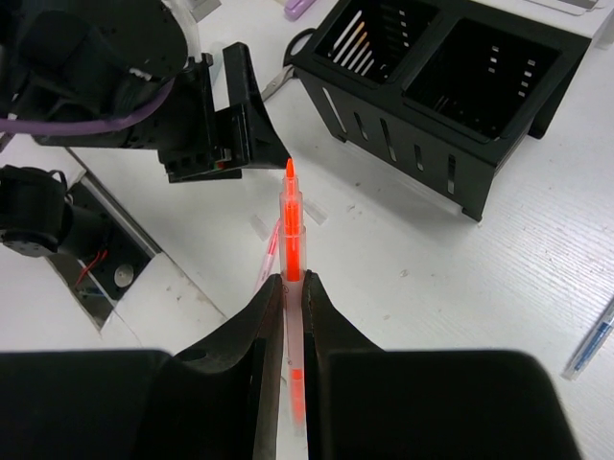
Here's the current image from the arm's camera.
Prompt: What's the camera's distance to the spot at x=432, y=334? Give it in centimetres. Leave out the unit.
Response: 34.8

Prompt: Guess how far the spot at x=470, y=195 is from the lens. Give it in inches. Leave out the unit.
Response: 12.3

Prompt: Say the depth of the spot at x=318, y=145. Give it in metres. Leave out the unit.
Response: 0.439

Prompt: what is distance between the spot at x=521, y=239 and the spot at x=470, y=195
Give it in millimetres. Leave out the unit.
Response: 77

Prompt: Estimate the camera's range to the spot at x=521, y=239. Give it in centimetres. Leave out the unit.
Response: 34.4

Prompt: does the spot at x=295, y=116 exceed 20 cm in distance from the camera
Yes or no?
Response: yes

